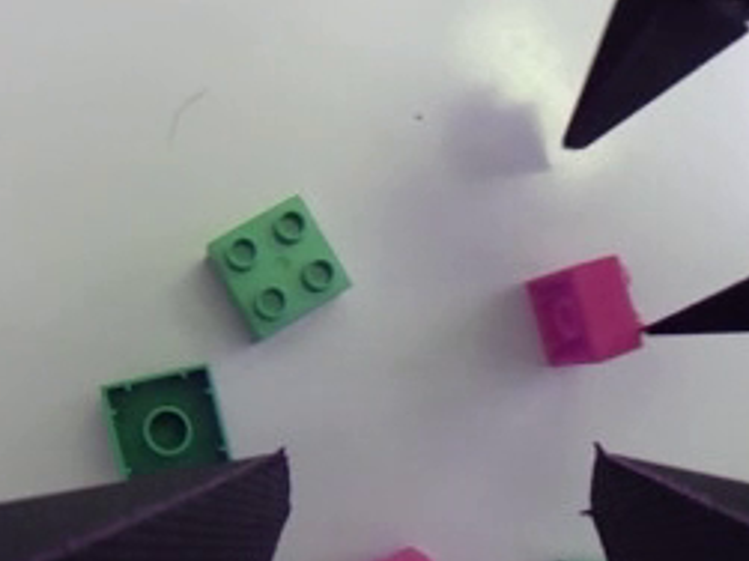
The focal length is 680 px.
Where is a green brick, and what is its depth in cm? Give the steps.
Location: (281, 273)
Opposite edges: (251, 221), (306, 314)
Span in pixels = √((306 - 251)² + (314 - 221)²) = 108 px
True span ≈ 3.0 cm
Distance = focal length · true span / span in pixels = 680 · 3.0 / 108 = 18.9 cm
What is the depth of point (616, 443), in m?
0.238
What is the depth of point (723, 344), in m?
0.263
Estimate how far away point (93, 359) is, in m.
0.183
